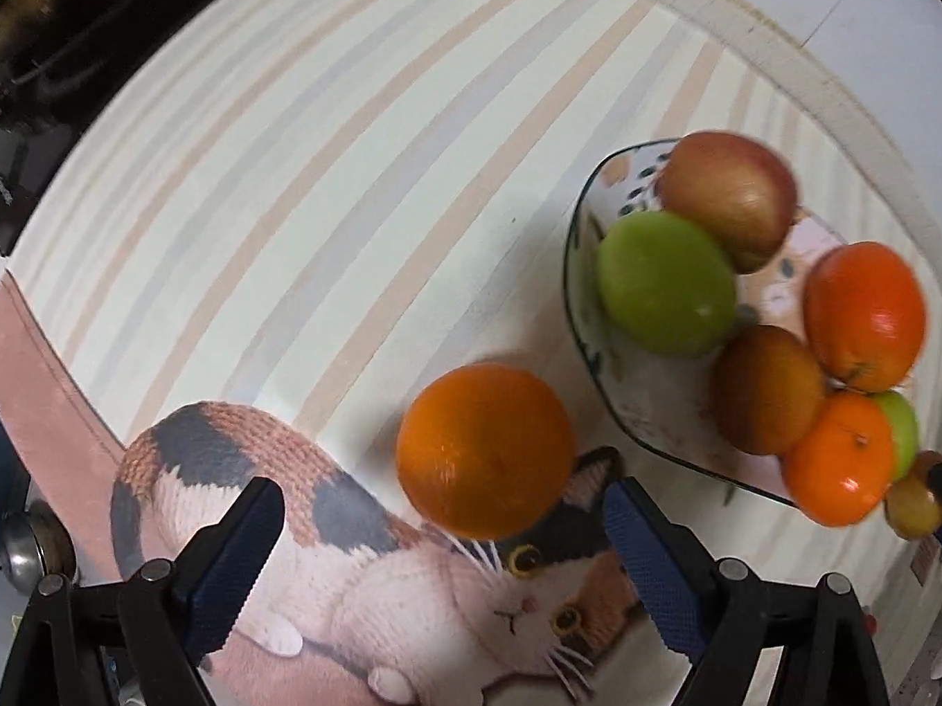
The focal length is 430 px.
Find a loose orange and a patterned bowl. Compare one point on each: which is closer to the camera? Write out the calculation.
Loose orange: at (485, 450), depth ≈ 12.8 cm
Patterned bowl: at (581, 279), depth ≈ 15.9 cm
Comparison: 12.8 < 15.9
Answer: loose orange
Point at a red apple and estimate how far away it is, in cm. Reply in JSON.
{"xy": [725, 196], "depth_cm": 12.8}
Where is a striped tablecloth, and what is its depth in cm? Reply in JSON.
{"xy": [368, 118], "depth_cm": 20.0}
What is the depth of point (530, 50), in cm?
20.5
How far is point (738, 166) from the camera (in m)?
0.12
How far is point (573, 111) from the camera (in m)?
0.20
